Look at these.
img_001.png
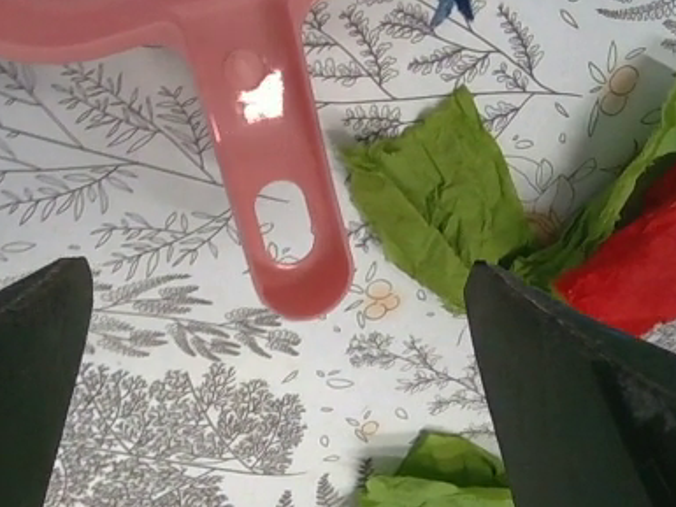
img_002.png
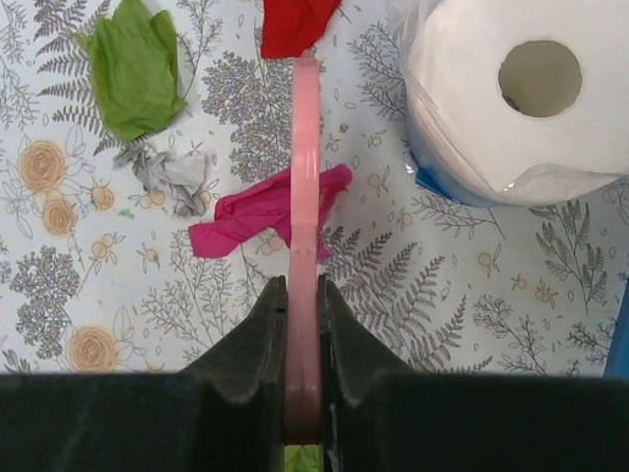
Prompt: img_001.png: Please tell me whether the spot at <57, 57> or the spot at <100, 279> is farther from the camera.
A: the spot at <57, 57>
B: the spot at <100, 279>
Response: B

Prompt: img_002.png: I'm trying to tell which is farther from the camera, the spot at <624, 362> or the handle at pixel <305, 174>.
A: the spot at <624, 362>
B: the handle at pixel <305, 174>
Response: A

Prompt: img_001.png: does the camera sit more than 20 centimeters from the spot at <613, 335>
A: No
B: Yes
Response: A

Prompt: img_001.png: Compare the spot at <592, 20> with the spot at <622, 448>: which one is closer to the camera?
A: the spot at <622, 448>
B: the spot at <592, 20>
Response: A

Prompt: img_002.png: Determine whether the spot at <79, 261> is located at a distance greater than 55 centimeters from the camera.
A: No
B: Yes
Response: A

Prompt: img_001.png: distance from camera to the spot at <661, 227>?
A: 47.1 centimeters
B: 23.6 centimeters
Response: B

